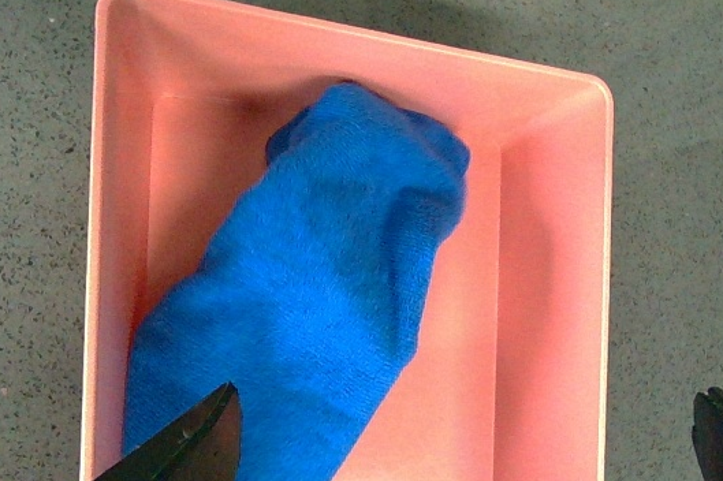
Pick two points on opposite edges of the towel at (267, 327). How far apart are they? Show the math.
True size ≈ 11.1 cm
Endpoints: (189, 278), (381, 400)
Size in the image = sqrt((381 - 189)^2 + (400 - 278)^2) = 227 px
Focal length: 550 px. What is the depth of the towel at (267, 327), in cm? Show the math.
Distance from the camera = focal length * true size / size in the image = 550 * 11.1 / 227 = 26.9 cm
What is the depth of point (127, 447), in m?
0.245
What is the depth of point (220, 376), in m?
0.251
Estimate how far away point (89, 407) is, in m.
0.204
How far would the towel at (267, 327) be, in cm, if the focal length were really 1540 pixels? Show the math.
Distance from the camera = focal length * true size / size in the image = 1540 * 11.1 / 227 = 75.3 cm
